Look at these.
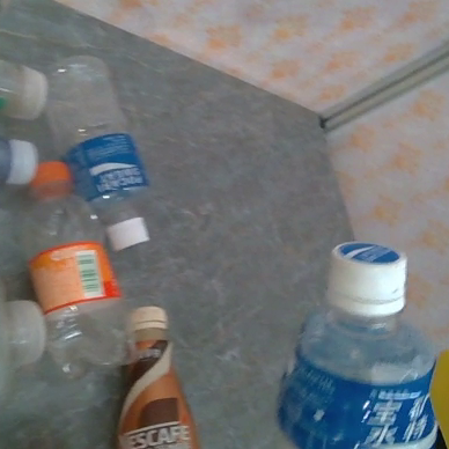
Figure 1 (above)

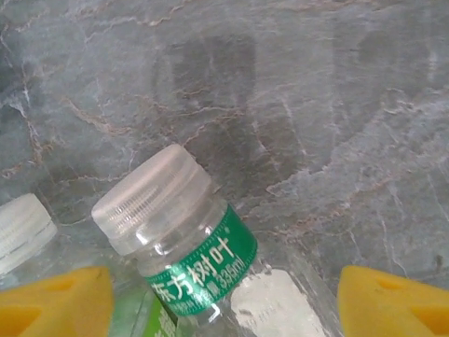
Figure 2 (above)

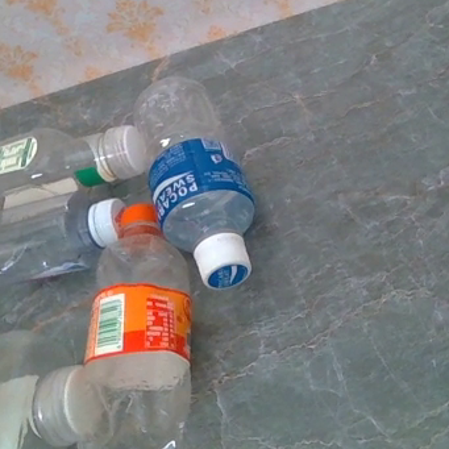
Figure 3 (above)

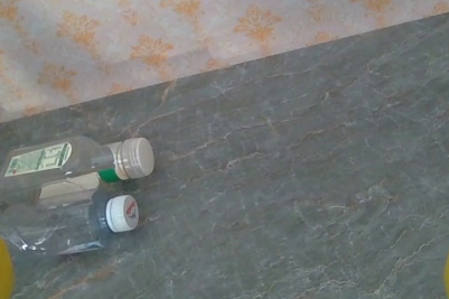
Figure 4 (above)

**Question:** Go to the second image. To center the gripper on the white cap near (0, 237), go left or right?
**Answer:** Left

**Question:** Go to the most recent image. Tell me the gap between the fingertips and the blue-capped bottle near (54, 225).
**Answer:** 35.7 cm

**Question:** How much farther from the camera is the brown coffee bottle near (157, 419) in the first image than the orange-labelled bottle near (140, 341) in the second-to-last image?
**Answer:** 4.3 cm

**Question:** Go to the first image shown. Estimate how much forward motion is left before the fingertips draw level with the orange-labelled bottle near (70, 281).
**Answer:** 17.5 cm

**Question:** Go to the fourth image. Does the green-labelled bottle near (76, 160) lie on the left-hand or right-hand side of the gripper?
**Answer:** Left

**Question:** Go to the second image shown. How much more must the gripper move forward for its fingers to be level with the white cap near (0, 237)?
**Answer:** 2.6 cm

